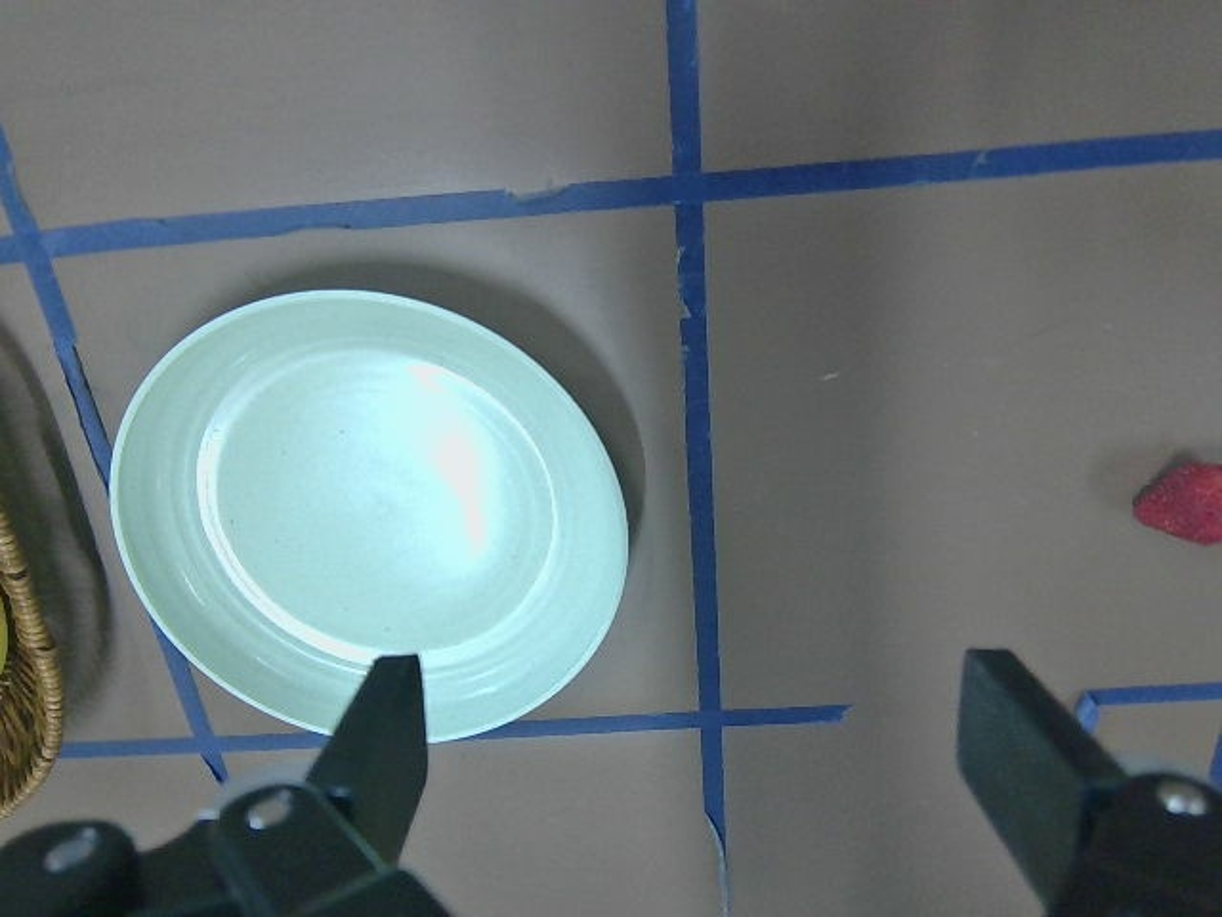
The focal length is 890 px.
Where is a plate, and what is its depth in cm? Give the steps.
Location: (354, 482)
Endpoints: (111, 492), (627, 535)
Apparent size = √((627 − 111)² + (535 − 492)²) = 518 px
Physical size ≈ 19.5 cm
Distance = focal length × physical size ÷ apparent size = 890 × 19.5 ÷ 518 = 33.5 cm
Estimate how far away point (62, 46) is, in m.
0.292
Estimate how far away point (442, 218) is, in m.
0.313
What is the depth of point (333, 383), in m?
0.334
